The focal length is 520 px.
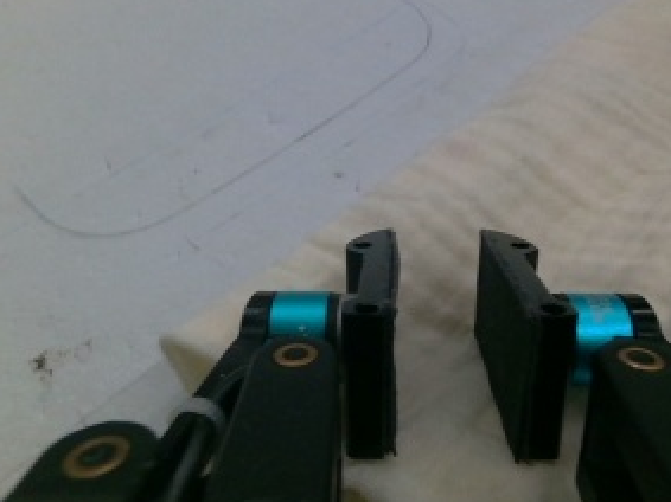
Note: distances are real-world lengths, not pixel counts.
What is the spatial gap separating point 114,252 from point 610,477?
0.390 feet

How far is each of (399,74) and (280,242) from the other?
7.5cm

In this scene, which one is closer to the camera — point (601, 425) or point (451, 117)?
point (601, 425)

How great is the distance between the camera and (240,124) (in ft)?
0.519

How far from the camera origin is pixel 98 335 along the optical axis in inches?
4.81

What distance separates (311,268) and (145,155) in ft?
0.250

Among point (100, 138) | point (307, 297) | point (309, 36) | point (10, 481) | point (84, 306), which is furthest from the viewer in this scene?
point (309, 36)

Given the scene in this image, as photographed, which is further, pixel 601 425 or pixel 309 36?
pixel 309 36

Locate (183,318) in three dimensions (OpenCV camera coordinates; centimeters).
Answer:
(-3.5, 1.6, 12.3)

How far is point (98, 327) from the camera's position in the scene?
12.3 centimetres

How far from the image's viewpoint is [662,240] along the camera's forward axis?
104 mm

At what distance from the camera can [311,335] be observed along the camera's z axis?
8.0 cm

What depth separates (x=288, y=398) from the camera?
6.2 centimetres

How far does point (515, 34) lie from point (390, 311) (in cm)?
15.0

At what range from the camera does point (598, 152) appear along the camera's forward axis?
129 mm

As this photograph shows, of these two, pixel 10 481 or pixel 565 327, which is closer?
pixel 565 327

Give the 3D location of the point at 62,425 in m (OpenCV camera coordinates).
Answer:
(-0.056, 0.036, 0.111)

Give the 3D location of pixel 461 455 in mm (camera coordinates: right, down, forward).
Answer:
(20, 33, 82)

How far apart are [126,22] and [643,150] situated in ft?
0.575

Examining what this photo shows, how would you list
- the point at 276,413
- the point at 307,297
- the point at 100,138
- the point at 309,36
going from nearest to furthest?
the point at 276,413 → the point at 307,297 → the point at 100,138 → the point at 309,36

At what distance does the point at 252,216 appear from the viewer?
0.139 m

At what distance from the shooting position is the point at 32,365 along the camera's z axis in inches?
4.67
